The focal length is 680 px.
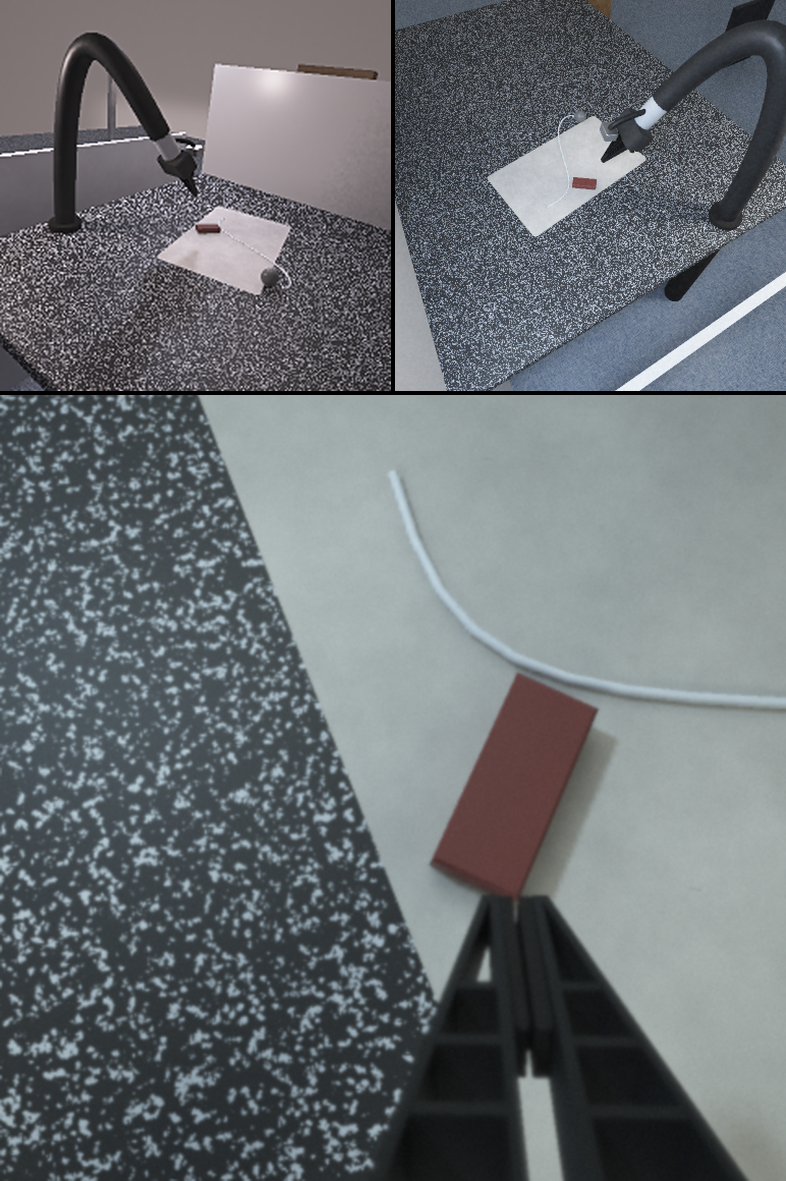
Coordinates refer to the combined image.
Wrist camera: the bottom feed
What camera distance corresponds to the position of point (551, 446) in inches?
10.86

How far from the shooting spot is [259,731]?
249mm

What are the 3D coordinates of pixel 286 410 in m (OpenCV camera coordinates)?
(-0.042, -0.152, 0.279)

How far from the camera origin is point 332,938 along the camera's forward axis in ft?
0.765

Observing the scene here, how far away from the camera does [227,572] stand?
0.263 meters

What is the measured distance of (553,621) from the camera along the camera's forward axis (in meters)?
0.259

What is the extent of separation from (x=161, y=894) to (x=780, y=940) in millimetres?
216

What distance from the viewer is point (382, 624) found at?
0.258 meters

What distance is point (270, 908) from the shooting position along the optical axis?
23.5 centimetres

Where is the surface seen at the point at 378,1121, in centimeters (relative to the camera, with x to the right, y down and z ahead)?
(-0.4, 10.8, 22.0)

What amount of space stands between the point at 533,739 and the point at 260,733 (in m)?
0.098

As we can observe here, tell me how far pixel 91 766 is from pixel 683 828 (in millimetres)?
212

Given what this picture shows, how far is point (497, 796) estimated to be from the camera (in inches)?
8.86

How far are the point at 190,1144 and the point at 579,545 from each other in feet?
0.836

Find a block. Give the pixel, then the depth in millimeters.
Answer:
[515, 789], 226 millimeters
